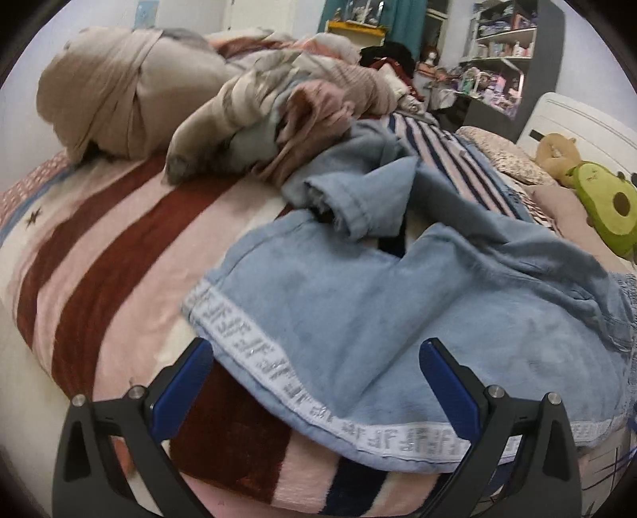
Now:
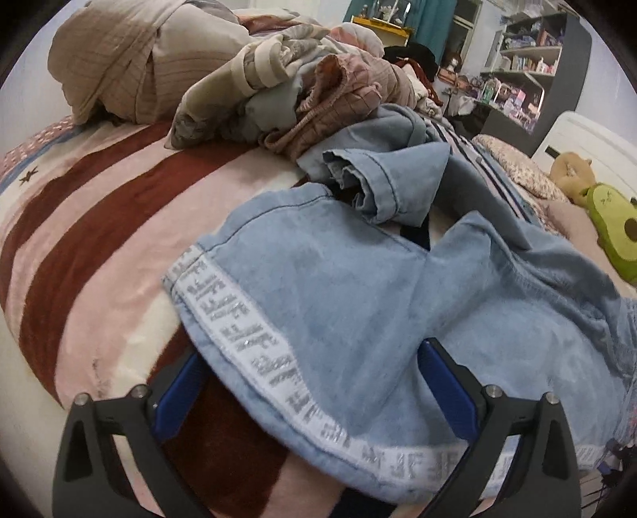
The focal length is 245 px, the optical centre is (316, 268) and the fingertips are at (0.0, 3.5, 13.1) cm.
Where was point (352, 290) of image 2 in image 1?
[333, 302]
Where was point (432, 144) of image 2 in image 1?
[399, 162]
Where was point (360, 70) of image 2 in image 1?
[329, 98]
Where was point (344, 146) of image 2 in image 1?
[321, 171]
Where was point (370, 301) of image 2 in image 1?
[348, 310]
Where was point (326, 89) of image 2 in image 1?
[300, 120]
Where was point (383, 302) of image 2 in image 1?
[359, 310]
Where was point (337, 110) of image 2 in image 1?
[313, 137]
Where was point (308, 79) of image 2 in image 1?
[284, 108]
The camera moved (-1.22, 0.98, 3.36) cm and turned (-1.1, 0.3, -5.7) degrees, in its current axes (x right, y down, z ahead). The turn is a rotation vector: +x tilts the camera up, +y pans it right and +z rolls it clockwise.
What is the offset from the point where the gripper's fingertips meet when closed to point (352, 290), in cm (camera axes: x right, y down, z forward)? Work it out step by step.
Match in image 1: (333, 302)
Lens distortion: small
Corrected for the turn = (333, 302) rotated by (1.1, -0.3, 5.7) degrees = (328, 299)
Parallax in x = 328 - 352 = -24 px
Pixels from centre = 328 - 316 = 12 px
Depth = (focal length * move right - pixels from centre * move ahead) / parallax = (245 * (-1.22) - 12 * 3.36) / (-24) = (-298.9 - 40.32) / (-24) = -339.22 / (-24) = 14.1 cm
Right of the camera = (x - centre x) * depth / focal length = (352 - 316) * 14.1 / 245 = 2.1 cm
Down from the camera = (y - centre y) * depth / focal length = (290 - 268) * 14.1 / 245 = 1.3 cm
From the fingertips = (right, down, depth) - fingertips = (2.1, 1.3, 14.1) - (0.0, 3.5, 13.1) = (2.1, -2.2, 1.0) cm
Is that point where the fingertips would close? no
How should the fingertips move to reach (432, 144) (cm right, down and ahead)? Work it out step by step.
Match in image 1: (399, 162)
Lens distortion: too large to triangulate
Depth by eye ≈ 18.0 cm
Right of the camera ≈ 10.3 cm
Down from the camera ≈ -10.9 cm
From the fingertips = (right, down, depth) - fingertips = (10.3, -10.9, 18.0) - (0.0, 3.5, 13.1) = (10.3, -14.4, 4.9) cm
Is that point where the fingertips would close? no
